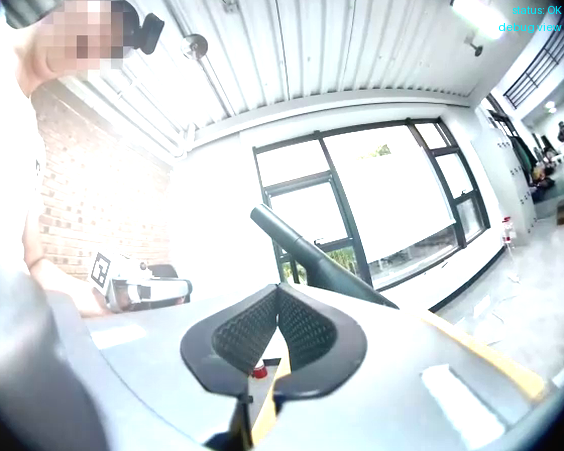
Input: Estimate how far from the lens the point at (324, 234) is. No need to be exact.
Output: 6 feet
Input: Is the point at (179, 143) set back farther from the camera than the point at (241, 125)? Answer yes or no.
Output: no
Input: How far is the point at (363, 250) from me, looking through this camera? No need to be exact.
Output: 5 feet
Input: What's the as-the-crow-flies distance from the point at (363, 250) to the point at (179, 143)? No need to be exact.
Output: 8 feet
